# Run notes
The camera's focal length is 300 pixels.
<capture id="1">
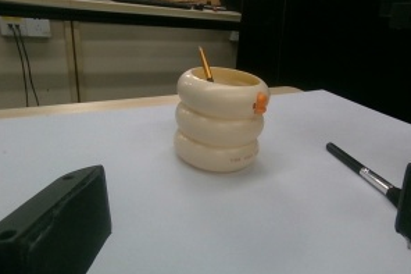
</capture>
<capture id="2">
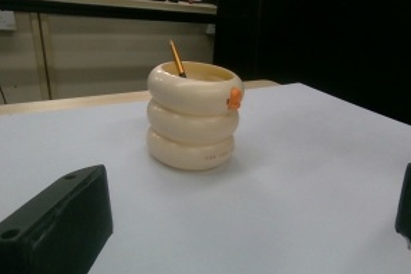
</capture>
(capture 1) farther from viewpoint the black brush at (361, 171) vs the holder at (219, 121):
the black brush
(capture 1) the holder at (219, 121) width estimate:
94 millimeters
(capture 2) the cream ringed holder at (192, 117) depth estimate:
296 millimeters
